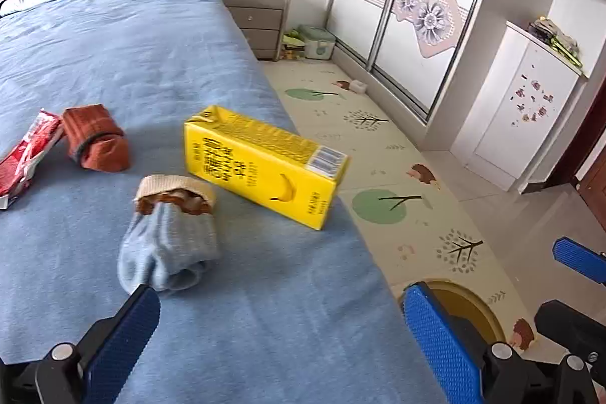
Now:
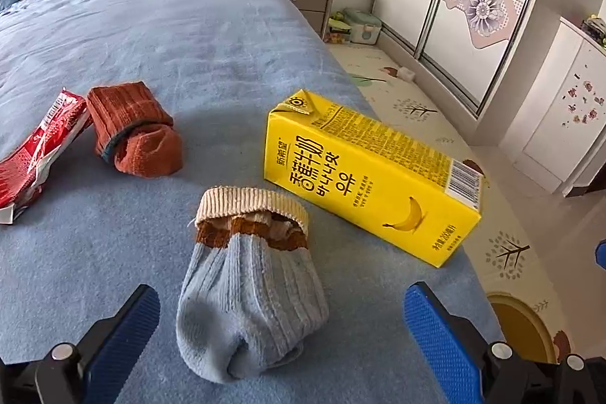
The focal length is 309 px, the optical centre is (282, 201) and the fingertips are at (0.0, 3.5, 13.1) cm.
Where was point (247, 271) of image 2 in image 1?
[162, 223]
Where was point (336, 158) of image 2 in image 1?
[230, 151]
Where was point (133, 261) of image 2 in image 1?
[94, 228]
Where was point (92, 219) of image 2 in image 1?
[65, 203]
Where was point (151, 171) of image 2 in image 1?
[107, 167]
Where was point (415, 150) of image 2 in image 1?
[288, 141]
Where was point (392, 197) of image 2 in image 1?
[271, 176]
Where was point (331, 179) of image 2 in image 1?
[230, 167]
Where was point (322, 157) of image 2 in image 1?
[222, 152]
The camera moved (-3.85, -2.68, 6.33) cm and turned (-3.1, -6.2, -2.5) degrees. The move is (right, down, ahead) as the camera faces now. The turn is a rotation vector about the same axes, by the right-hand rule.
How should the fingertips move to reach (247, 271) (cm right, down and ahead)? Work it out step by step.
Same point in image 1: (162, 223)
Lens distortion: small
With the camera's turn undone = (162, 223) rotated by (3.1, 6.2, 2.5) degrees = (199, 201)
Parallax in y = 201 − 271 = -70 px
Pixels from centre = 201 − 201 = 0 px
Depth = (focal length × move down − pixels from centre × move ahead) / parallax = (309 × (-2.68) − 0 × 6.33) / (-70) = (-828.12 − 0) / (-70) = -828.12 / (-70) = 11.8 cm
Right of the camera = (x − centre x) × depth / focal length = (247 − 282) × 11.8 / 309 = -1.3 cm
Down from the camera = (y − centre y) × depth / focal length = (271 − 201) × 11.8 / 309 = 2.7 cm
Offset = (right, down, depth) − fingertips = (-1.3, 2.7, 11.8) − (0.0, 3.5, 13.1) = (-1.3, -0.8, -1.3) cm
Between the fingers? maybe
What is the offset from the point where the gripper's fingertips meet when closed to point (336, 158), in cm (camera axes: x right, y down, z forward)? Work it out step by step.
Same point in image 1: (230, 151)
Lens distortion: small
With the camera's turn undone = (230, 151) rotated by (3.1, 6.2, 2.5) degrees = (266, 133)
Parallax in x = 266 − 336 = -70 px
Pixels from centre = 266 − 282 = -16 px
Depth = (focal length × move right − pixels from centre × move ahead) / parallax = (309 × (-3.85) − (-16) × 6.33) / (-70) = (-1189.65 − (-101.28)) / (-70) = -1088.37 / (-70) = 15.5 cm
Right of the camera = (x − centre x) × depth / focal length = (336 − 282) × 15.5 / 309 = 2.7 cm
Down from the camera = (y − centre y) × depth / focal length = (158 − 201) × 15.5 / 309 = -2.2 cm
Offset = (right, down, depth) − fingertips = (2.7, -2.2, 15.5) − (0.0, 3.5, 13.1) = (2.7, -5.7, 2.4) cm
Between the fingers? no
